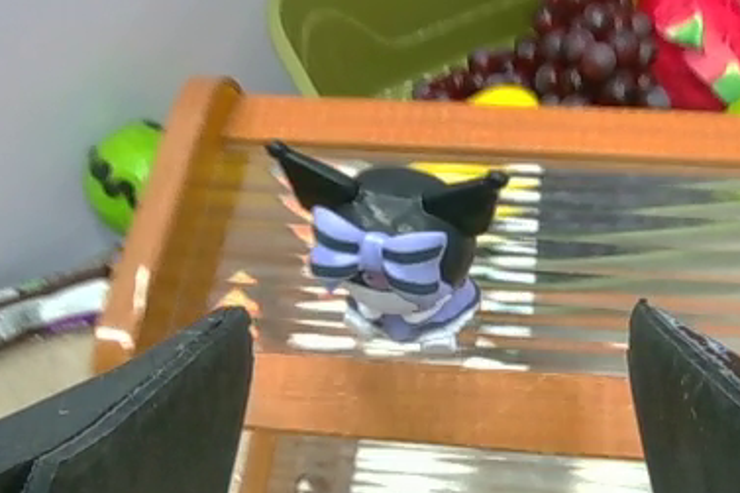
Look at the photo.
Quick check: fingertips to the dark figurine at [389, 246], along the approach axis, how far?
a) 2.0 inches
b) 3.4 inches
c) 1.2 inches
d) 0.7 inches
d)
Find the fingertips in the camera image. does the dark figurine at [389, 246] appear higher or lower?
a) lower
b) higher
b)
